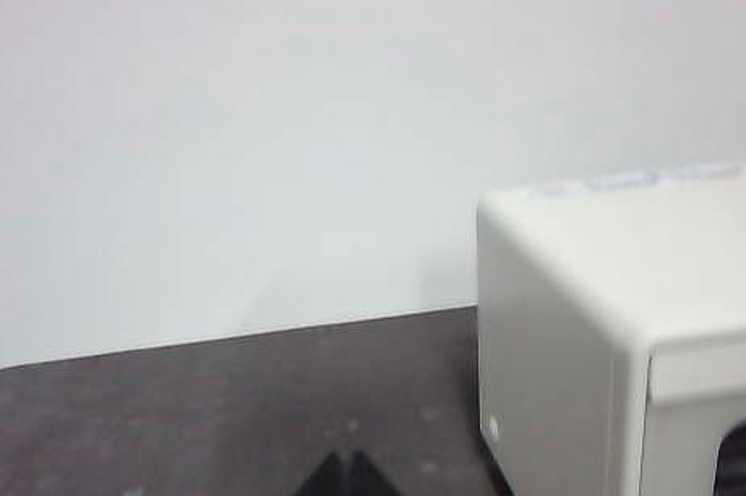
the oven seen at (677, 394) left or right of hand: Right.
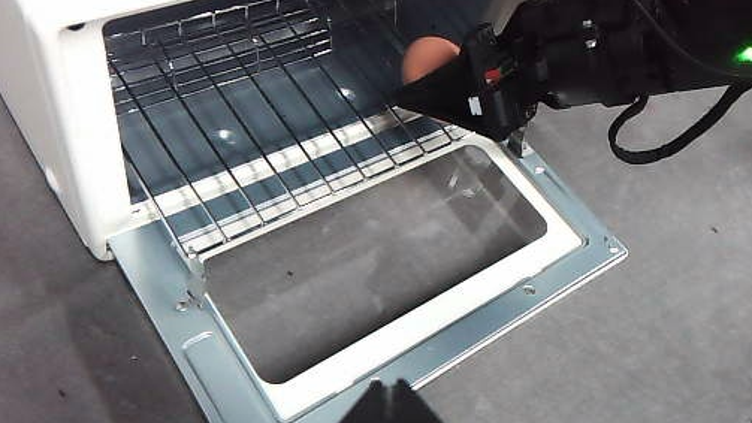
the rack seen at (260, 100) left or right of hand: Left.
